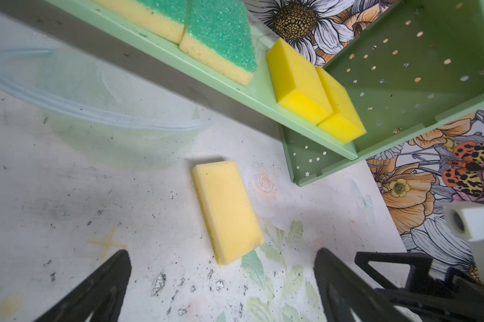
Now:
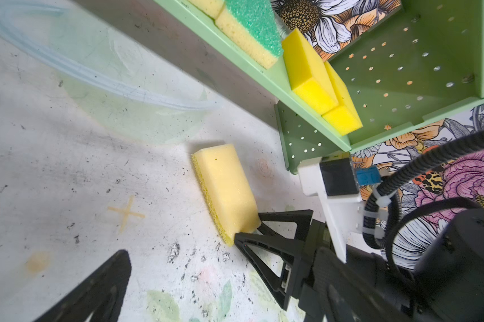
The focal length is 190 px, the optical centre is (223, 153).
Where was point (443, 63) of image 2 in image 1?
[454, 55]
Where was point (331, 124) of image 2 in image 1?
[330, 132]
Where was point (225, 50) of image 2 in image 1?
[194, 73]
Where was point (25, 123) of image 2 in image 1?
[7, 163]
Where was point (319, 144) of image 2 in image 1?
[324, 153]
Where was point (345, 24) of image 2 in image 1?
[345, 24]
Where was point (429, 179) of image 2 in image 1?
[465, 180]
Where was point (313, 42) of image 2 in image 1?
[314, 46]
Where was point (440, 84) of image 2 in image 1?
[453, 79]
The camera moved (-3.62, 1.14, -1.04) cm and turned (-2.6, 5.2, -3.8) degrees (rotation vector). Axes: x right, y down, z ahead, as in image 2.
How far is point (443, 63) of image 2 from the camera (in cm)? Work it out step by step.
Same point in image 1: (454, 55)
Lens distortion: small, but non-square pixels can throw off triangulation
Depth by eye: about 26.4 cm
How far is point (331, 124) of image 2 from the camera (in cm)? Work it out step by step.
Same point in image 1: (330, 132)
Lens distortion: small
With the camera's turn undone = (330, 132) rotated by (2.6, -5.2, 3.8) degrees = (310, 131)
Shift in x = 310 - 331 = -21 px
Pixels from centre = 310 - 223 = 87 px
Depth = (focal length * move right - pixels from centre * move ahead) / shift = (190 * (-3.62) - 87 * (-1.04)) / (-21) = (-687.8 - (-90.48)) / (-21) = -597.32 / (-21) = 28.4 cm
